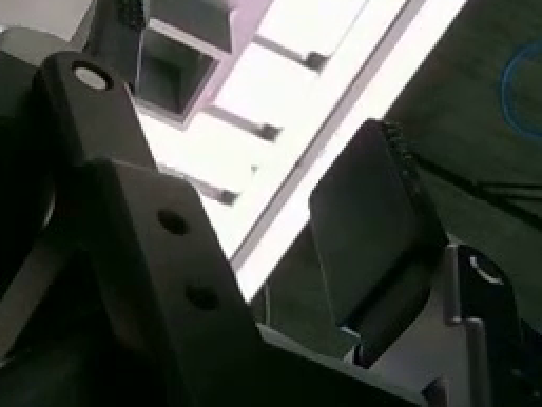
Comparing pixel [515, 34] and pixel [131, 300], the smaller distance from the camera belongs to pixel [131, 300].
Of pixel [289, 47] and pixel [148, 186], the one farther from the camera is pixel [289, 47].
Looking through the camera, pixel [477, 367] is about 0.099 m away.
